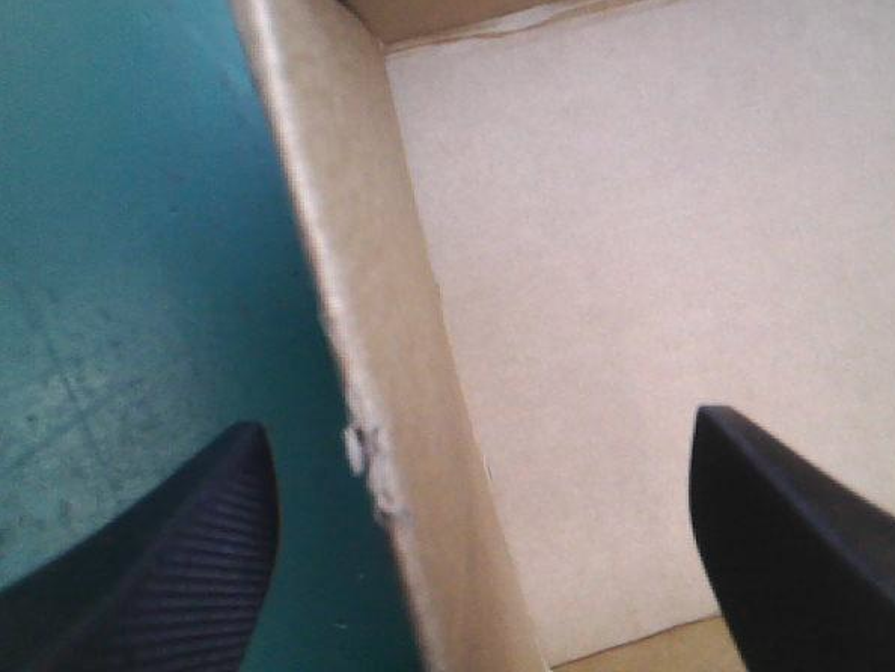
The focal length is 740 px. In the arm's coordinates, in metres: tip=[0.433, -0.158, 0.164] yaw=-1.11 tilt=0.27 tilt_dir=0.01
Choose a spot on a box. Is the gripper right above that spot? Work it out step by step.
Box: pixel (612, 190)
Spot straight below the gripper: (447, 365)
Gap right in the image ≈ 0.043 m
Gap up in the image ≈ 0.044 m
Image right, in the arm's axes = (cos(yaw), sin(yaw)) = (cos(-1.11), sin(-1.11)) = (0.445, -0.896)
Image up, in the arm's axes = (-sin(yaw), cos(yaw)) = (0.896, 0.445)
Move = gap right × image right + gap up × image up = 0.043 × (0.445, -0.896) + 0.044 × (0.896, 0.445) = (0.059, -0.019) m
Target = tip + move = (0.433, -0.158) + (0.059, -0.019) = (0.492, -0.177) m
Distance to move = √(0.059² + (-0.019)²) = 0.062 m
Lined up (within 0.02 m)? 0.062 ≥ 0.02, so no
